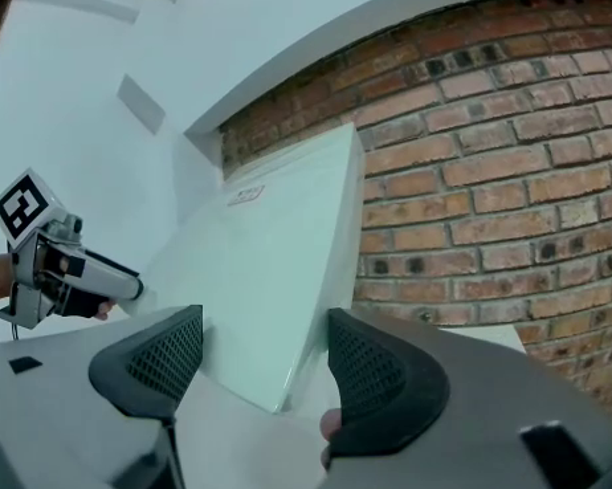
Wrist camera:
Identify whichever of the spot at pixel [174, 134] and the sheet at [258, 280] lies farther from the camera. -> spot at pixel [174, 134]
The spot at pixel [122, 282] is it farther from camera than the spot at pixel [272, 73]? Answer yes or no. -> no
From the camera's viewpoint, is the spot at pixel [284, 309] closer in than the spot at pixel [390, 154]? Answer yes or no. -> yes
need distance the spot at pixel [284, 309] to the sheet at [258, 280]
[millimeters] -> 23
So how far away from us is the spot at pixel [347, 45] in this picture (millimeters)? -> 360
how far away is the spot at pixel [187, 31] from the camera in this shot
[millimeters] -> 350
